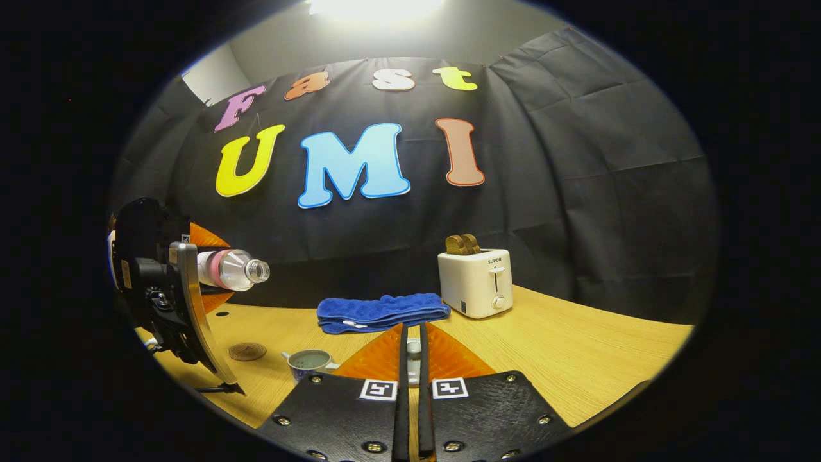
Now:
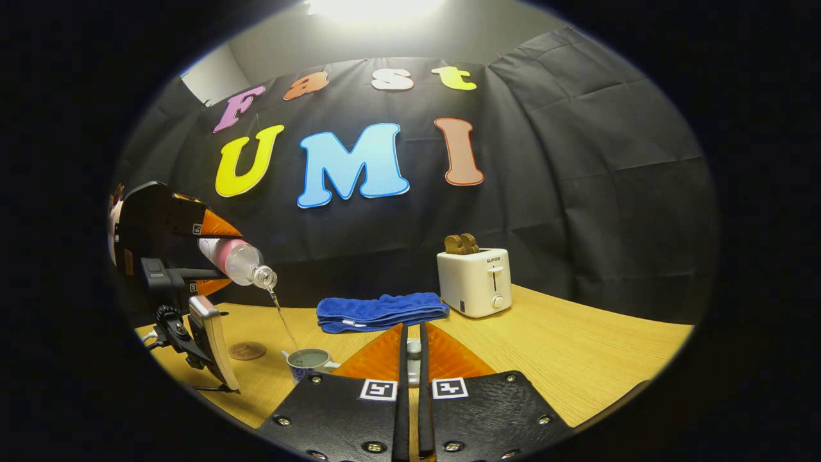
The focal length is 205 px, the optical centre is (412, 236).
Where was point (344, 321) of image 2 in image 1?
[344, 321]
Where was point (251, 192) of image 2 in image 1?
[252, 192]
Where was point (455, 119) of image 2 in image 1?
[456, 120]
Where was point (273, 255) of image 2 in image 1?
[273, 255]
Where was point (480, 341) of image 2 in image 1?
[481, 341]
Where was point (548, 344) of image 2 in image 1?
[549, 345]
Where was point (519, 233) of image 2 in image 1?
[520, 234]
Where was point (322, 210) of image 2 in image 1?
[323, 210]
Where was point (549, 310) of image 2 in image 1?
[550, 310]
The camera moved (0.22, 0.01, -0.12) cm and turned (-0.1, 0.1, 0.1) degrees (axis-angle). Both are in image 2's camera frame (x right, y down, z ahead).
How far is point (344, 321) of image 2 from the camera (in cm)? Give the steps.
Match in image 1: (344, 321)
Lens distortion: too large to triangulate
Estimated depth ≈ 43.6 cm
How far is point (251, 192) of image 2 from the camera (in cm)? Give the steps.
Match in image 1: (252, 192)
Lens distortion: too large to triangulate
Estimated depth ≈ 58.6 cm
